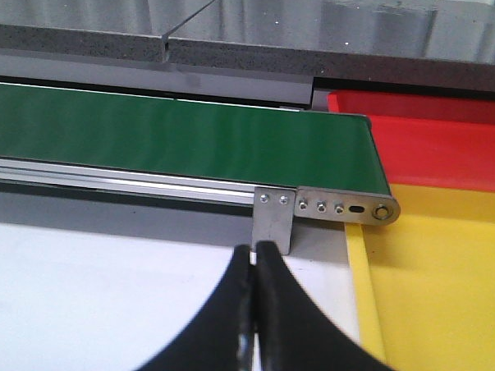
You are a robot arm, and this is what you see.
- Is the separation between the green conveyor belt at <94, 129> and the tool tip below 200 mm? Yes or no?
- No
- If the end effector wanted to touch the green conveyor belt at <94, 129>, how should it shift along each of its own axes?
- 156 mm to the left / 34 mm down / 279 mm forward
